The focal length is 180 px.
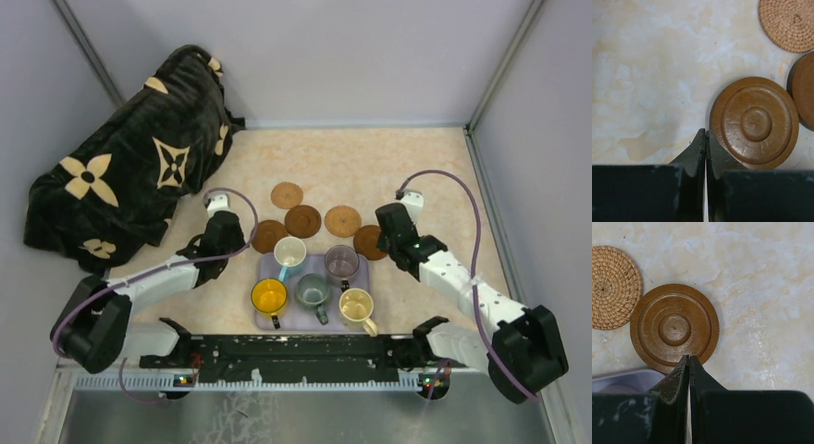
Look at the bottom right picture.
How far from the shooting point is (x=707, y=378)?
9.3cm

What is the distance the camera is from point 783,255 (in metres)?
0.22

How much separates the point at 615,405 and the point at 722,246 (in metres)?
0.23

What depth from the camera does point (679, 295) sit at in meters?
0.21

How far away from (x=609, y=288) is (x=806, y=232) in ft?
0.81

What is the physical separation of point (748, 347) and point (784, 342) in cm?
4.2

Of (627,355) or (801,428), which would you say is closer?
(801,428)

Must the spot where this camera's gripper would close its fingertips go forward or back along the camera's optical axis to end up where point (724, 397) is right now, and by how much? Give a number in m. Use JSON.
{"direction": "back", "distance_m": 0.115}

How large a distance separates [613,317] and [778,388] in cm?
22.6

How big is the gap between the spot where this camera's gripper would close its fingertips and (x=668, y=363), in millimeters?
82

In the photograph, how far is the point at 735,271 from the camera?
0.22 meters

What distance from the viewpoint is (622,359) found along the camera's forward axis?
0.765 feet

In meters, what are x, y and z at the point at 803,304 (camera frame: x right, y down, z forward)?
(0.118, -0.034, 0.219)

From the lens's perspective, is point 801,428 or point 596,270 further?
point 596,270

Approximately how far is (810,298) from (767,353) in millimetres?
81

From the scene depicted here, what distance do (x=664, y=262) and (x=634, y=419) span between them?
22.2cm

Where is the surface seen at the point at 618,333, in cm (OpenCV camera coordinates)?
(-11.0, 0.1, 23.2)

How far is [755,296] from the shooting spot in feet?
0.72

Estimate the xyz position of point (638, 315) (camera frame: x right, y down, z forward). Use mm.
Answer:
(-78, -22, 217)

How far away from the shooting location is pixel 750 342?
8.82 inches

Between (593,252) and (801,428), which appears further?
(593,252)

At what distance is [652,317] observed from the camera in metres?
0.22

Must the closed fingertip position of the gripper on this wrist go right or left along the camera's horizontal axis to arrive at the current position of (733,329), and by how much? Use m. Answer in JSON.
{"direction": "right", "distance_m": 0.048}

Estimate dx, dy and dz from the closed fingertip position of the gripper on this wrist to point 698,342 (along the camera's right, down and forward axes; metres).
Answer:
(0.005, -0.010, 0.070)

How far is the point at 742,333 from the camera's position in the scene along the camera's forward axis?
8.82 inches
